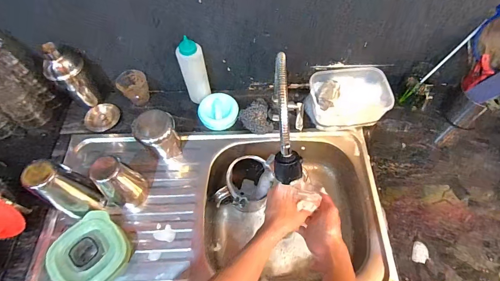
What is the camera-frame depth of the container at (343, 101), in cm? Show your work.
Edges: (304, 99), (394, 99)
True span across the line of sight ≈ 23.9 cm
Span in the image = 394 - 304 = 90 px
Focal length ≈ 290 px
Distance from the camera = focal length · true span / span in the image = 290 · 23.9 / 90 = 77.0 cm
